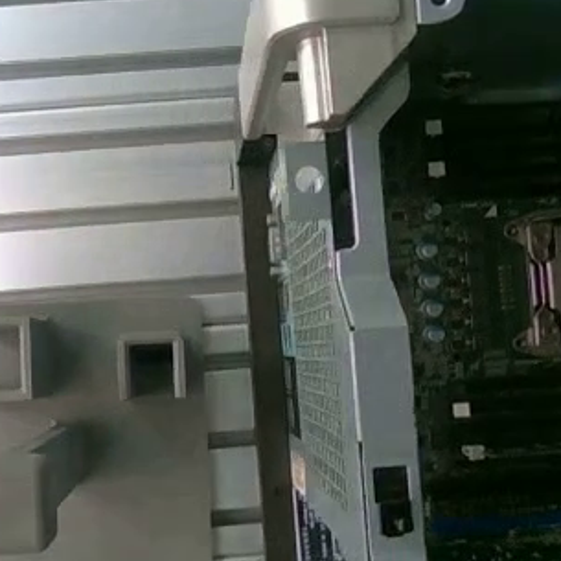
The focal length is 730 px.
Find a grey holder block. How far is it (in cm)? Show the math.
Pixel: (10, 493)
Endpoints: (20, 447), (20, 552)
Span in the image = 552 - 447 = 105 px
True span ~ 3.2 cm
Depth = focal length * true span / span in the image = 730 * 3.2 / 105 = 22.2 cm
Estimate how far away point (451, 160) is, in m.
0.360
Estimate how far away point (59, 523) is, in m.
0.363
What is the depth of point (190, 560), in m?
0.366
